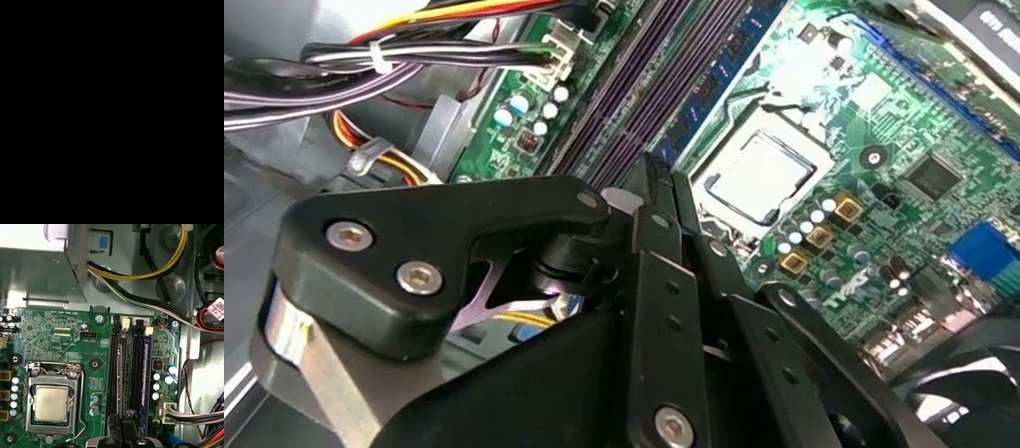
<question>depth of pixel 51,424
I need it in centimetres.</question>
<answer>22.3</answer>
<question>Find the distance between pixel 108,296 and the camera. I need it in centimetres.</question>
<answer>23.9</answer>
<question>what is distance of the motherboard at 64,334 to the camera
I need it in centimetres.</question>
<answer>22.8</answer>
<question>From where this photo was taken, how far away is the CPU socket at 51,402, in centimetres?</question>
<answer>22.1</answer>
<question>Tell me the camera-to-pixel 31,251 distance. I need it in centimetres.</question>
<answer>8.9</answer>
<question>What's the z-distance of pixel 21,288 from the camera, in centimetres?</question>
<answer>17.4</answer>
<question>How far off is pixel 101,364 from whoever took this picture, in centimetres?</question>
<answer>22.9</answer>
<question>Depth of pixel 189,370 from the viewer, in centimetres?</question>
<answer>24.8</answer>
